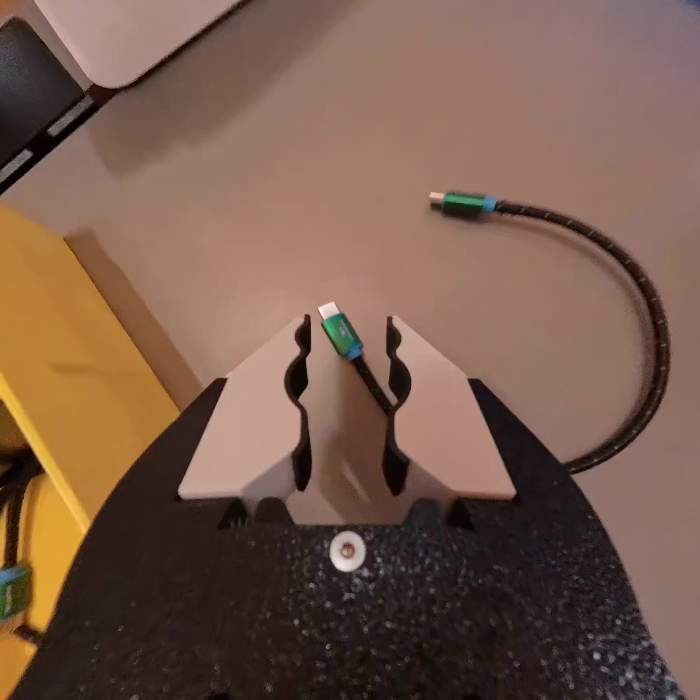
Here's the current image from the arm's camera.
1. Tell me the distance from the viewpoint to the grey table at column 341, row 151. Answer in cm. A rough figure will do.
22 cm.
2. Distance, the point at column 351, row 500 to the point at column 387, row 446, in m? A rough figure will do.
Estimated: 0.14 m.
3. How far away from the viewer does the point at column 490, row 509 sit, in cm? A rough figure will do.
About 6 cm from the camera.
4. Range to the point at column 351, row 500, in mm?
200 mm, roughly.
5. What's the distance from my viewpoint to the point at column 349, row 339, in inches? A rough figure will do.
It's 8 in away.
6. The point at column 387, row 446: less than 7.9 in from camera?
yep
